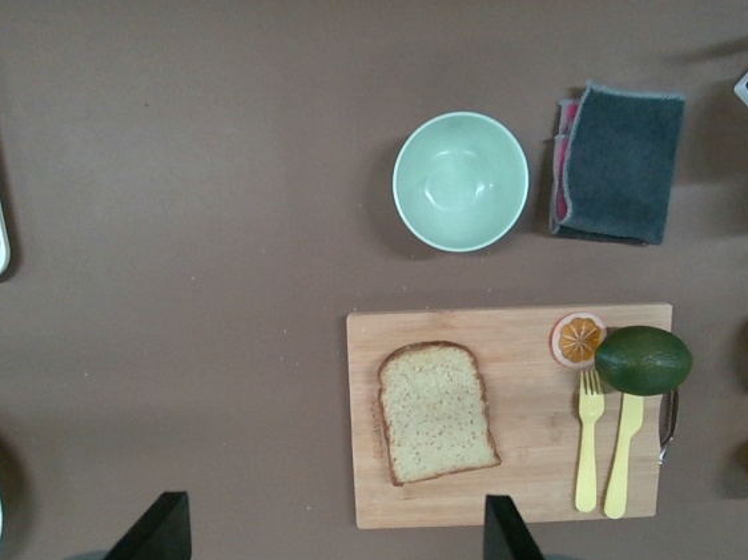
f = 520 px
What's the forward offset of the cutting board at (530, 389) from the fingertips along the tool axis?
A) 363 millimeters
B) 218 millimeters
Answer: A
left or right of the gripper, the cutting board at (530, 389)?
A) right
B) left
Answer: A
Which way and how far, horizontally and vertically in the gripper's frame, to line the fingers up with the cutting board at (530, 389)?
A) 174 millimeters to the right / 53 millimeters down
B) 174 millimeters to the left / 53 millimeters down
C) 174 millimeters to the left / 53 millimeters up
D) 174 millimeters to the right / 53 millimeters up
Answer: A
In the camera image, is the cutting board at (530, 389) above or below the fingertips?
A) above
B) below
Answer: A
